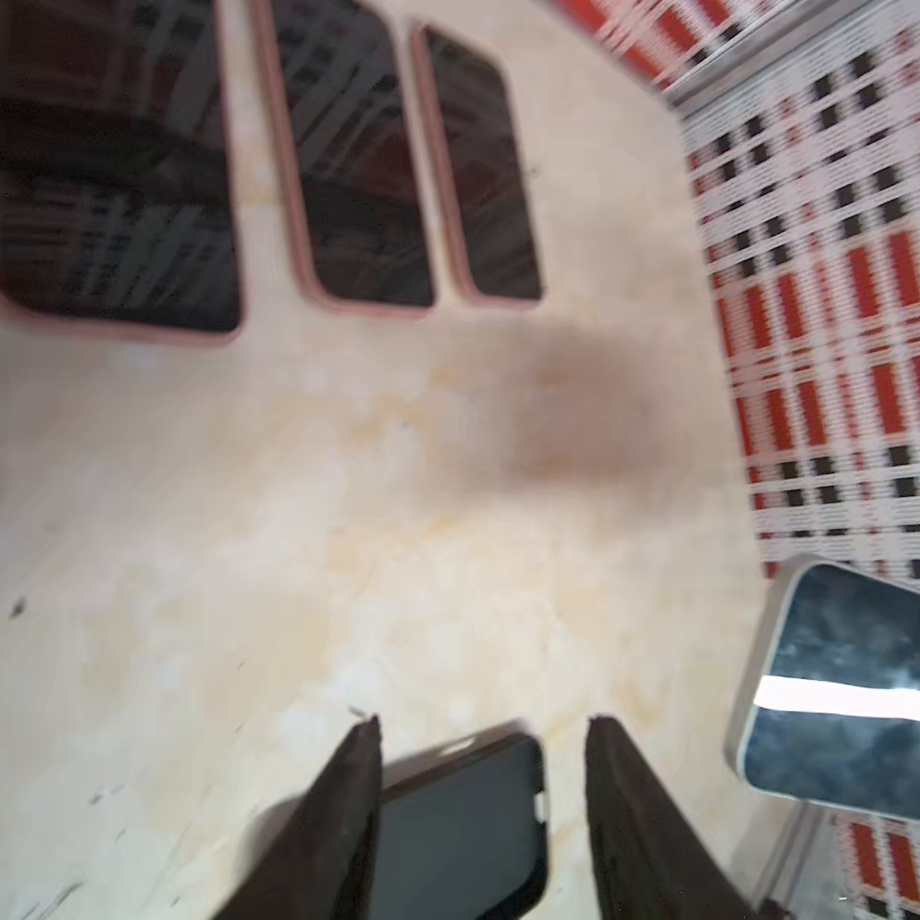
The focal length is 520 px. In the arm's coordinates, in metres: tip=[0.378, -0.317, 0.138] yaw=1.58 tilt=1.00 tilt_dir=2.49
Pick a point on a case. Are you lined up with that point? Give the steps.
Case: pixel (459, 829)
Spot straight below the gripper: (229, 684)
Gap right in the picture ≈ 0.109 m
Gap up in the picture ≈ -0.069 m
Picture right, in the arm's axes = (cos(yaw), sin(yaw)) = (cos(1.58), sin(1.58)) = (-0.009, 1.000)
Picture up, in the arm's axes = (-sin(yaw), cos(yaw)) = (-1.000, -0.009)
Move = gap right × picture right + gap up × picture up = 0.109 × (-0.009, 1.000) + (-0.069) × (-1.000, -0.009) = (0.068, 0.110) m
Target = tip + move = (0.378, -0.317) + (0.068, 0.110) = (0.446, -0.207) m
Length of the move = √(0.068² + 0.110²) = 0.129 m
Lined up (within 0.02 m)? 0.129 ≥ 0.02, so no
